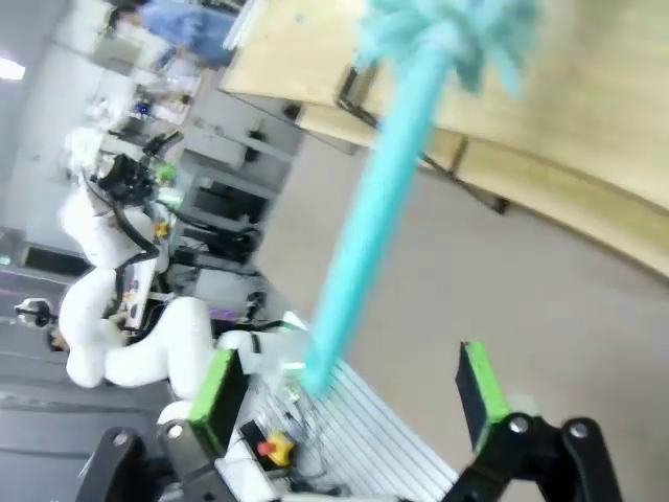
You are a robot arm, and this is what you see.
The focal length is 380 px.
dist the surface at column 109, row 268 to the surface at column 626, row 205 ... 87.3 cm
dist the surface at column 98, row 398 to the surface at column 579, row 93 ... 418.6 cm
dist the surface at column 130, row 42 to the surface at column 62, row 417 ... 510.0 cm
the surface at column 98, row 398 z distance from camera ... 313.5 cm
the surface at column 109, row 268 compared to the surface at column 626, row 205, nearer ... the surface at column 626, row 205
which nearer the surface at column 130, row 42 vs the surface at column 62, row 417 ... the surface at column 62, row 417
